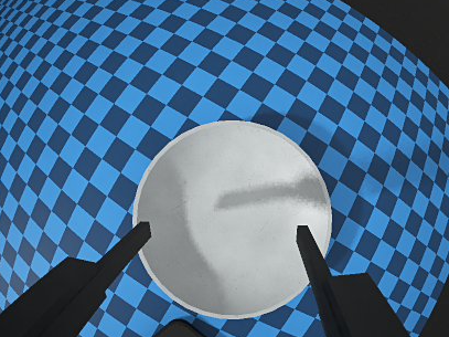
Operator: In the approach direction, what's the distance between the fingertips and the spot at (81, 230)? [m] Format: JSON
Robot: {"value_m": 0.018}
Operator: Follow the gripper's pointing line: does it get within 0.02 metres of the bowl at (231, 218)? Format: JSON
Robot: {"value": true}
Operator: Are my finger tips less than 0.5 metres off from the spot at (30, 23)? Format: JSON
Robot: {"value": true}
Operator: The spot at (81, 230) relative to the end effector axis, up/down, as seen from the wrist camera? [m] Format: JSON Use signs: + is down.
Robot: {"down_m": 0.016}
Operator: Where does the spot at (183, 150) lie vertically with respect to the gripper's line of approach, according to the wrist camera? [m] Format: JSON Count down as positive.
Robot: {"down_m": -0.040}
Operator: Along the gripper's pointing direction, how far is the fingertip plane from the bowl? [m] Format: JSON
Robot: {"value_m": 0.034}
Operator: Operator check: the spot at (183, 150) left or right of TCP? Format: JSON
Robot: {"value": "left"}
